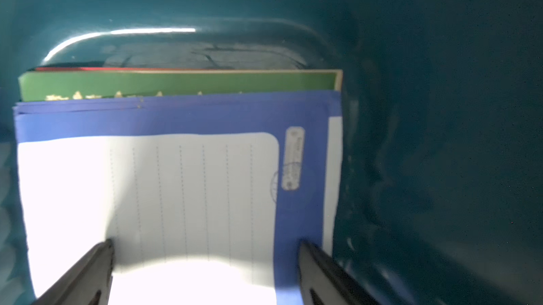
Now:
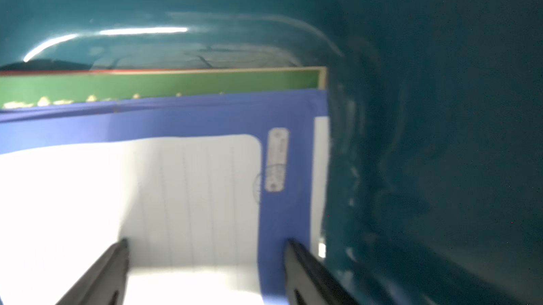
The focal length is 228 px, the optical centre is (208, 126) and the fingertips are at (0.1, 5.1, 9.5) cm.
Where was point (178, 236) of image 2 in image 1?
[195, 229]
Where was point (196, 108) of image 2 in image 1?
[217, 106]
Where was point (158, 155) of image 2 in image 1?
[179, 150]
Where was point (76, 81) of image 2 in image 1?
[106, 78]
